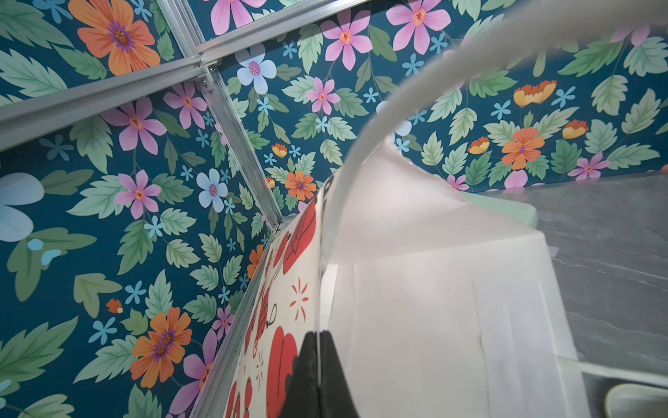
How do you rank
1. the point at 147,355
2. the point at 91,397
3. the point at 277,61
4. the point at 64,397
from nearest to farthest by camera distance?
the point at 64,397 → the point at 91,397 → the point at 147,355 → the point at 277,61

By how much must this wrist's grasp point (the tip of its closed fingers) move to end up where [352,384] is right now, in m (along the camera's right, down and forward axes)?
(0.037, 0.127, 0.165)

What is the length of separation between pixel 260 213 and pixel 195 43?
1.232ft

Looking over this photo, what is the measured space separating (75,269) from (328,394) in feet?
1.20

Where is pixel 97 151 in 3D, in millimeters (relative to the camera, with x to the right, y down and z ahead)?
(-297, -76, 310)

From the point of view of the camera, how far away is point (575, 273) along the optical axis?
1.120 feet

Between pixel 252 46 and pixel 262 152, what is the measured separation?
0.21 meters

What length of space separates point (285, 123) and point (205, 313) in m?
0.41

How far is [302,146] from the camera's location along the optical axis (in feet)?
1.82

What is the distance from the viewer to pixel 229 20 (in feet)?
1.43

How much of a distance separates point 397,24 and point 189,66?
1.248 ft

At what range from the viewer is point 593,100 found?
41.2cm

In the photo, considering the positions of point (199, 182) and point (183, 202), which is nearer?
point (183, 202)

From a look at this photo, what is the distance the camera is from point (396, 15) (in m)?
0.39

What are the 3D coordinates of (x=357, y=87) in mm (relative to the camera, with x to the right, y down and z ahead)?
(74, -233, 466)

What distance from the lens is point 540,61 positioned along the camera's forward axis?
0.40m

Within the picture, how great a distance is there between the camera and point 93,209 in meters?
0.30

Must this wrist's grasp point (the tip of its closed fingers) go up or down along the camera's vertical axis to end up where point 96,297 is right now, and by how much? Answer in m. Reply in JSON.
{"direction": "down", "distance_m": 0.049}

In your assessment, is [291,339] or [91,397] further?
[91,397]

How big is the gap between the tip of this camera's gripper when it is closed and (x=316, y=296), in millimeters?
18

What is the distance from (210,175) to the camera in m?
0.49

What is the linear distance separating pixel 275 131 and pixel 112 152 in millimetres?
304

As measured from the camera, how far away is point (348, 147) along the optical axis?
1.772 feet

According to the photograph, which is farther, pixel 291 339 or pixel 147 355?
pixel 147 355

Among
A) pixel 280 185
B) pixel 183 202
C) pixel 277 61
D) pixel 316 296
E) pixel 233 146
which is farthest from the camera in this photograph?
pixel 280 185

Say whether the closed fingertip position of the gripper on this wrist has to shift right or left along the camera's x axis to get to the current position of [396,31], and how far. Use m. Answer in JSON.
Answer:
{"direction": "right", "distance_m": 0.132}

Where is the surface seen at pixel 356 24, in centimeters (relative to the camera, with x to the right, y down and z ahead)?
(6.3, -30.6, 40.8)
